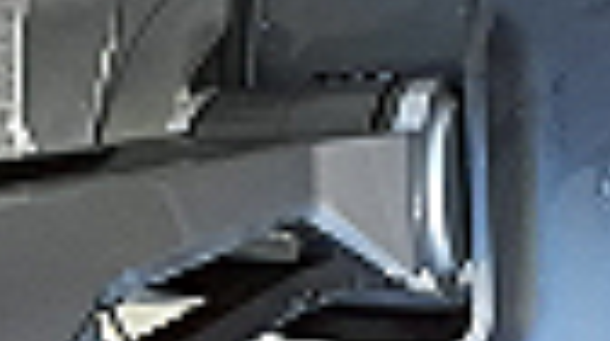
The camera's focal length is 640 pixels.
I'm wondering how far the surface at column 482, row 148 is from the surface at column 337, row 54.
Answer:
About 152 millimetres.
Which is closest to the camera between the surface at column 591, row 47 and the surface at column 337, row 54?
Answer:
The surface at column 591, row 47.
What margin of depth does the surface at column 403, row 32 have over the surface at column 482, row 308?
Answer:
About 59 millimetres.
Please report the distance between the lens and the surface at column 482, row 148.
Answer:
About 369 millimetres.
